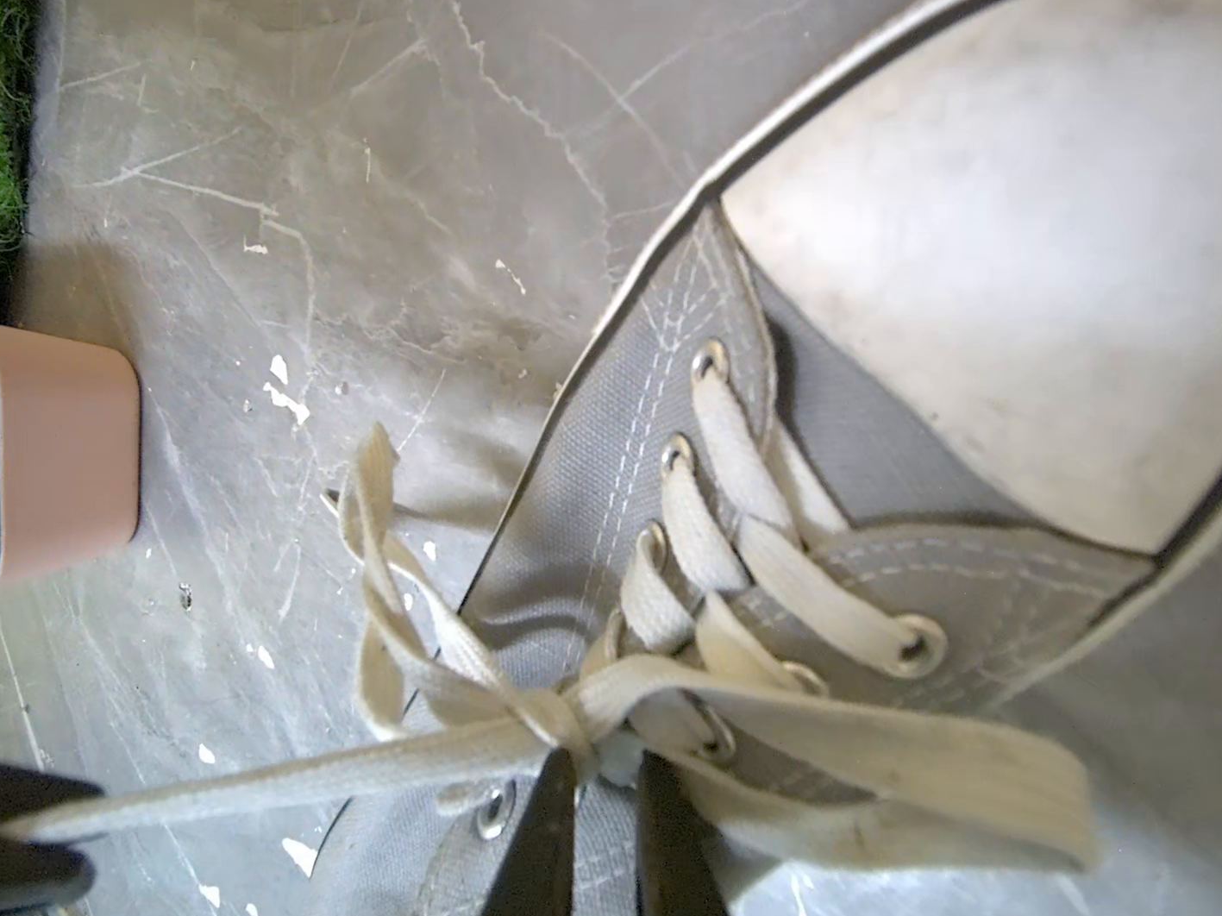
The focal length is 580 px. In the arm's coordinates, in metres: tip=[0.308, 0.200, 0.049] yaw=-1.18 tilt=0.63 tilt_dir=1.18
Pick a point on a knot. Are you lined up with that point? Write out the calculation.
Knot: at (559, 717)
Where the gripper would land if it went straight down: (600, 780)
Gap right in the picture ≈ -0.004 m
Gap up in the picture ≈ 0.012 m
Picture right, in the arm's axes = (cos(yaw), sin(yaw)) = (cos(-1.18), sin(-1.18)) = (0.381, -0.925)
Picture up, in the arm's axes = (-sin(yaw), cos(yaw)) = (0.925, 0.381)
Move = gap right × picture right + gap up × picture up = -0.004 × (0.381, -0.925) + 0.012 × (0.925, 0.381) = (0.010, 0.008) m
New position = tip + move = (0.308, 0.200) + (0.010, 0.008) = (0.318, 0.208) m
Length of the move = √(0.010² + 0.008²) = 0.013 m
Lined up (within 0.02 m)? 0.013 < 0.02, so yes
